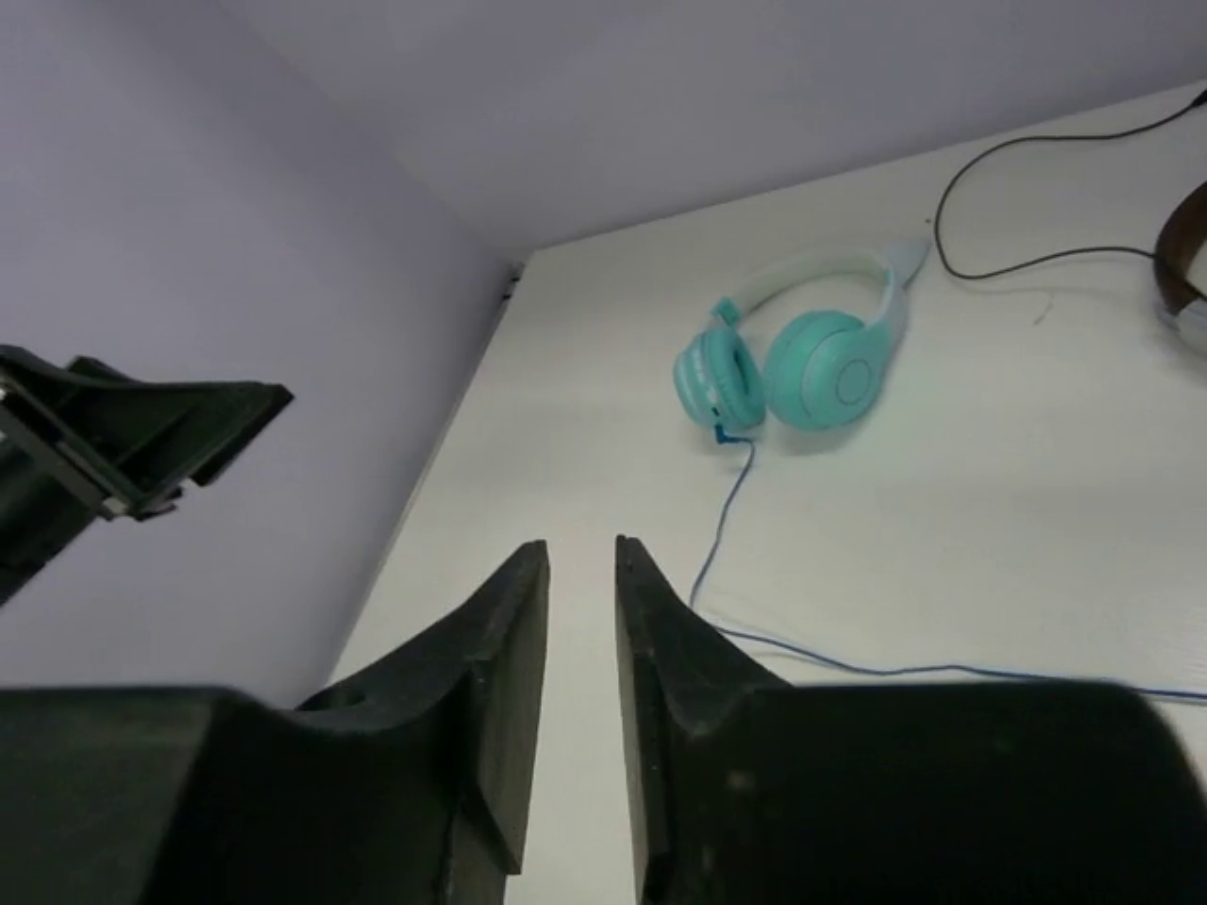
Query: What's the grasp width for the ear cup at pixel column 823, row 372?
Result: 8.1 cm.
